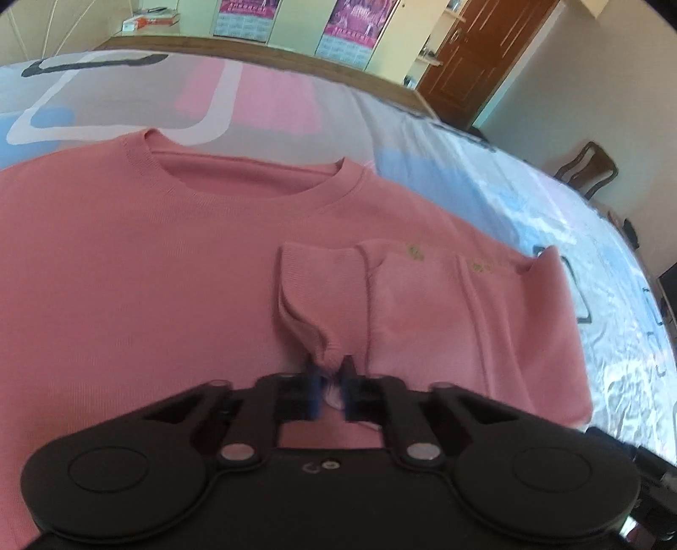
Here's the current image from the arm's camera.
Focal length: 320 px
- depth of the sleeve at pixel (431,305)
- The depth is 18.6 cm.
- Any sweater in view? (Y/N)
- Y
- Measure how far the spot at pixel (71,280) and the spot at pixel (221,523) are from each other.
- ~14.7 cm
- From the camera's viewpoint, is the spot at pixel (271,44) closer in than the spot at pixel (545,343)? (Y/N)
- N
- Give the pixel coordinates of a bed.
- (507,186)
